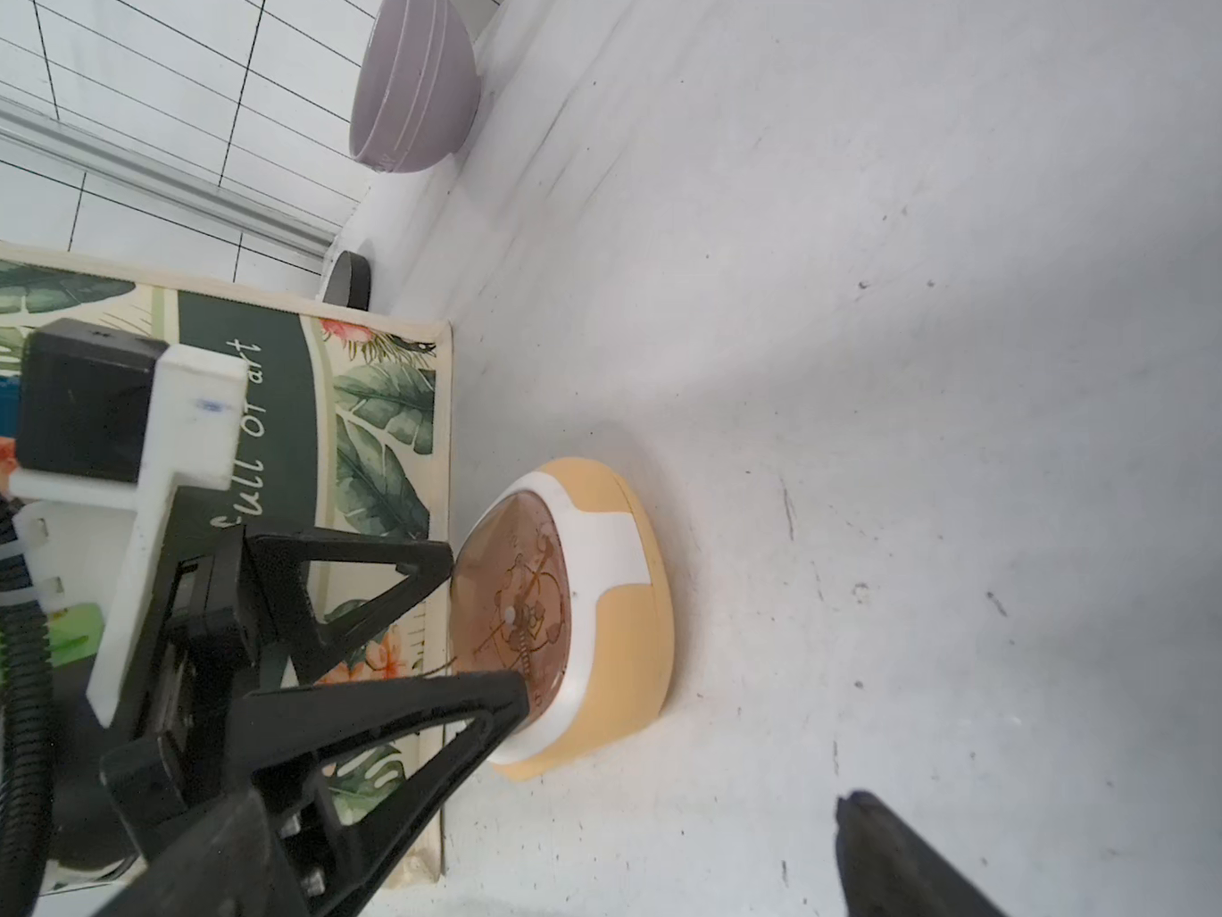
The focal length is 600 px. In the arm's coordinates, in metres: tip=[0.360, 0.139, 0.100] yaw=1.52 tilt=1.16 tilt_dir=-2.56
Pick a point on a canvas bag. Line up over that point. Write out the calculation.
Canvas bag: at (386, 393)
Going straight down, the gripper lands at: (848, 795)
Gap right in the image ≈ -0.223 m
Gap up in the image ≈ 0.183 m
Image right, in the arm's axes = (cos(yaw), sin(yaw)) = (cos(1.52), sin(1.52)) = (0.051, 0.999)
Image up, in the arm's axes = (-sin(yaw), cos(yaw)) = (-0.999, 0.051)
Move = gap right * image right + gap up * image up = -0.223 * (0.051, 0.999) + 0.183 * (-0.999, 0.051) = (-0.194, -0.213) m
Goal = tip + move = (0.360, 0.139) + (-0.194, -0.213) = (0.166, -0.074) m
Length of the move = sqrt((-0.194)^2 + (-0.213)^2) = 0.288 m
Lined up before moving (within 0.02 m)? 0.288 >= 0.02, so no
